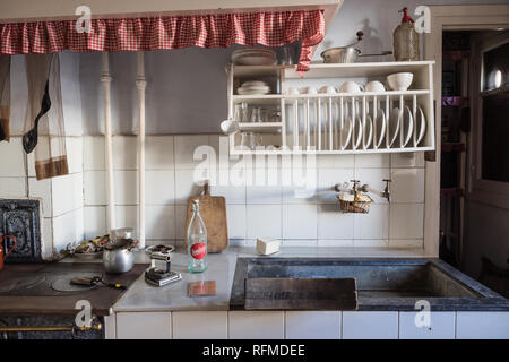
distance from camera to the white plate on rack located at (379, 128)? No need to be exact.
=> 232 cm
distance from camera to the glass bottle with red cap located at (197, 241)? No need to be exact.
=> 221 cm
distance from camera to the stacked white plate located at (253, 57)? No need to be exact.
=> 220 cm
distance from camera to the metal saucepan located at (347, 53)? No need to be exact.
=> 221 cm
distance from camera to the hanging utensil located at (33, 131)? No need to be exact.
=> 213 cm
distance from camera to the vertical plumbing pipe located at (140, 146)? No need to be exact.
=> 240 cm
